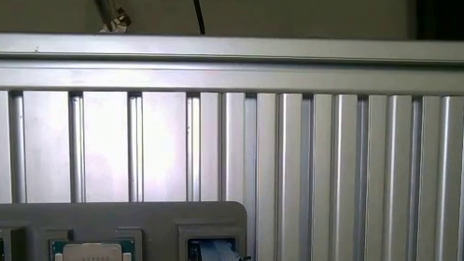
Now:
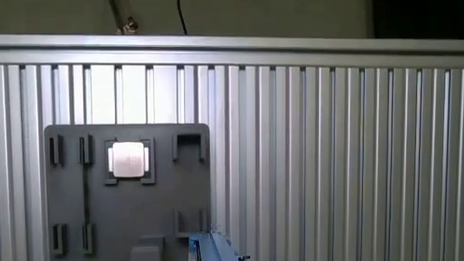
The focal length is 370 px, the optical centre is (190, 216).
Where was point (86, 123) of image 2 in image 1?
[16, 197]
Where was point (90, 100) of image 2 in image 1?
[23, 153]
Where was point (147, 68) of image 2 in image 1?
[132, 96]
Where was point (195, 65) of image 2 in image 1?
[221, 90]
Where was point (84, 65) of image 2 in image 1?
[11, 91]
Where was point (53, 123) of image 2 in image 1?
out of view
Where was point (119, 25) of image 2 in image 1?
[107, 21]
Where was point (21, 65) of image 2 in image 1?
out of view
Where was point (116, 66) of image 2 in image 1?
[72, 93]
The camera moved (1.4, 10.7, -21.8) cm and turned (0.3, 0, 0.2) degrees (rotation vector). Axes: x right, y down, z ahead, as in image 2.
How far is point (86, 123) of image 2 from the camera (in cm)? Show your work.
Match in image 1: (16, 197)
Lens distortion: small
Corrected for the turn = (16, 197) rotated by (-0.3, 0, -0.2) degrees = (16, 200)
Parallax in y = 200 - 123 = 77 px
Pixels from centre = 200 - 216 = -16 px
Depth = (focal length * move down - pixels from centre * move ahead) / parallax = (370 * 10.7 - (-16) * (-21.8)) / 77 = (3959 - 348.8) / 77 = 3610.2 / 77 = 46.9 cm
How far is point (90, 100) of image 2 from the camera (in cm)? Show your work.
Match in image 1: (23, 153)
Lens distortion: small
Corrected for the turn = (23, 153) rotated by (-0.3, 0, -0.2) degrees = (23, 156)
Parallax in x = 23 - 90 = -67 px
Pixels from centre = 23 - 190 = -167 px
Depth = (focal length * move right - pixels from centre * move ahead) / parallax = (370 * 1.4 - (-167) * (-21.8)) / (-67) = (518 - 3640.6) / (-67) = -3122.6 / (-67) = 46.6 cm
